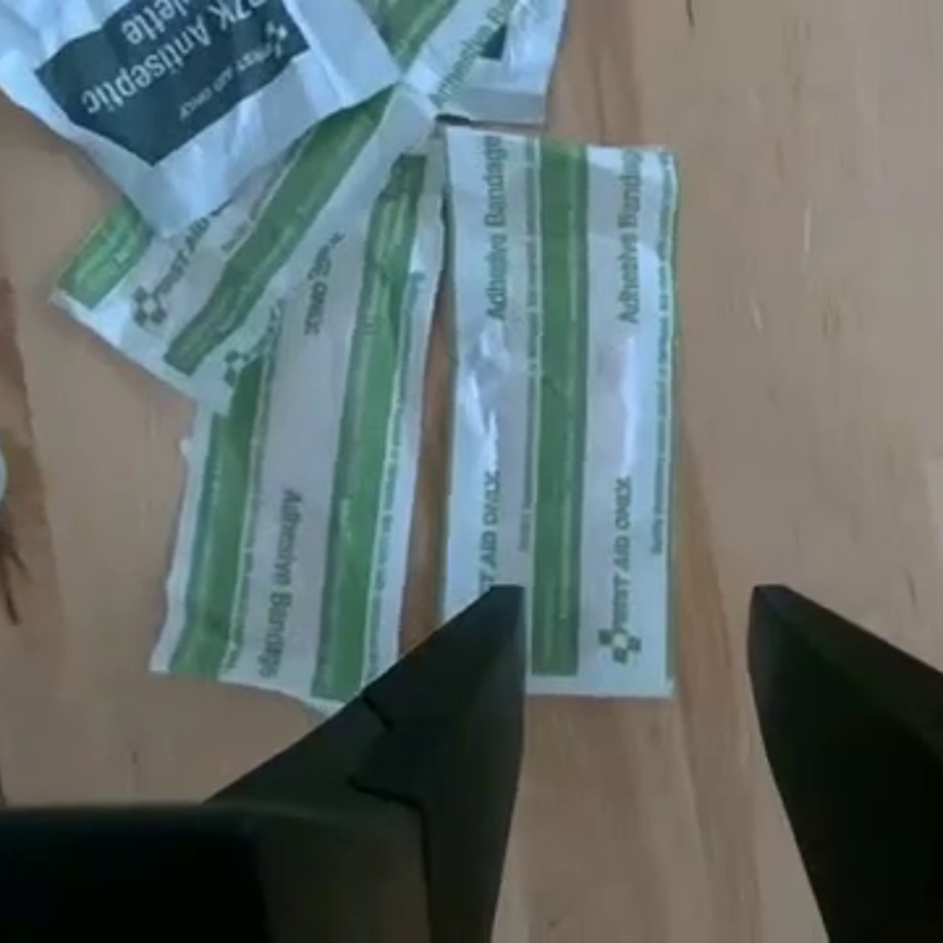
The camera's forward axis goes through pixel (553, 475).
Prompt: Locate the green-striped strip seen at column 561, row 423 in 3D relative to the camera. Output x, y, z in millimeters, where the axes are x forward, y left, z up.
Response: (127, 1, 8)

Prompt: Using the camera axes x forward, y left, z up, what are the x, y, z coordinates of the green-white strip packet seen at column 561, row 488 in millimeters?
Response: (126, 1, -2)

